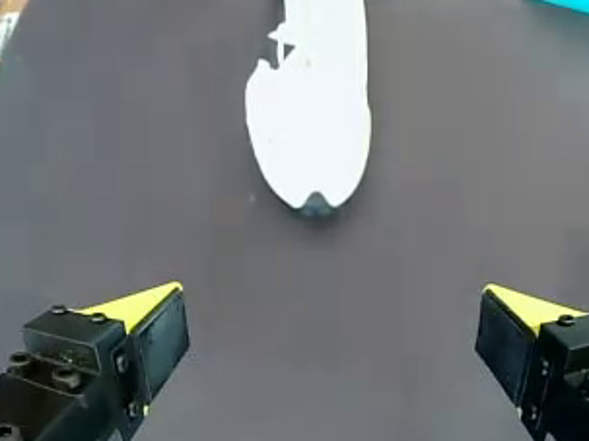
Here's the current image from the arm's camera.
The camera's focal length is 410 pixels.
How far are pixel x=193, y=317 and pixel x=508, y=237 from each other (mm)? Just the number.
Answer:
301
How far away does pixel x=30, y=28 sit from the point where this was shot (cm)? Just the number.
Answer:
39.6
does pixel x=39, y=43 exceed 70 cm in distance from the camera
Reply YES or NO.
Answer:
NO
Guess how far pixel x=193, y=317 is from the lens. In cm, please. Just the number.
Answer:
35.0
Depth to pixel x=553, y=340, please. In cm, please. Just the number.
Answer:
7.1
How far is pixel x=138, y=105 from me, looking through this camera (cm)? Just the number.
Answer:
37.9
